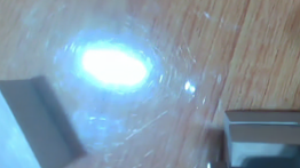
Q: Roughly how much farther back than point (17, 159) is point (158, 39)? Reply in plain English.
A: I'd say 39 mm.
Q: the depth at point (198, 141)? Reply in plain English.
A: Depth: 288 mm.
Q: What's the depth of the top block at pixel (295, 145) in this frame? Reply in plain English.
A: Approximately 184 mm.
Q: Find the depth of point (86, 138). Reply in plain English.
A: Looks like 294 mm.
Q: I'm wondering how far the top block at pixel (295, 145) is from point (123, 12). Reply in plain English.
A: They're about 139 mm apart.
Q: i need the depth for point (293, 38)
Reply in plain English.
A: Approximately 279 mm.
